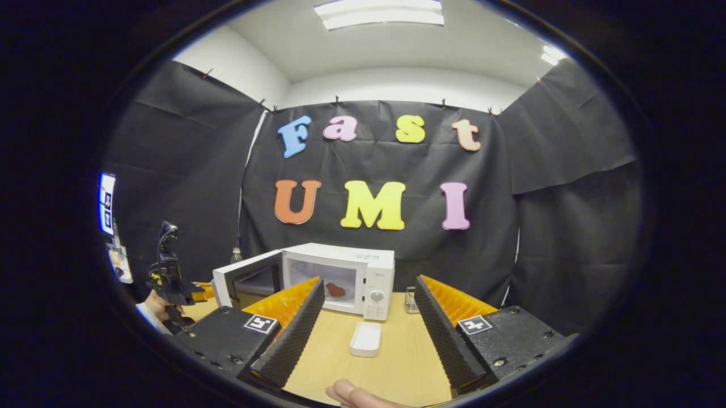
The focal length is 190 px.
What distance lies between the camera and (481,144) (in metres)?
0.94

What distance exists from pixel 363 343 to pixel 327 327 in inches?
6.60

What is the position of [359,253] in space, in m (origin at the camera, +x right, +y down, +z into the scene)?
(-0.021, 0.207, 0.700)

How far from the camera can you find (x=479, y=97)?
1112mm

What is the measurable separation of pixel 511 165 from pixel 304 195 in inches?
52.51

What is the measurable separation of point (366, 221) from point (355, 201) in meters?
0.15

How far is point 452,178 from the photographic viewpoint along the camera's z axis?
961 millimetres

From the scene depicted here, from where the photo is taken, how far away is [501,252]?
0.81 meters

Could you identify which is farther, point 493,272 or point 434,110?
point 434,110

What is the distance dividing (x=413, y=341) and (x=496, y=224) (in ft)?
2.77

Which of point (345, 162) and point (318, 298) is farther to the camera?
point (345, 162)

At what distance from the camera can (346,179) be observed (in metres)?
1.08

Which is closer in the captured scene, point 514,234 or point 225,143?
point 514,234

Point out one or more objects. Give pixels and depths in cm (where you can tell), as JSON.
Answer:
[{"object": "white tray", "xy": [366, 339], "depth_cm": 36.4}, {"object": "white microwave", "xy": [340, 269]}]

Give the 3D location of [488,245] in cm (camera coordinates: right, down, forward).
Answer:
(70.8, 24.6, 84.5)

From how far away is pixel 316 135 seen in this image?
1.11 metres

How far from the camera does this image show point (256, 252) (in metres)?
0.96

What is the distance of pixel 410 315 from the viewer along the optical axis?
56.1 centimetres
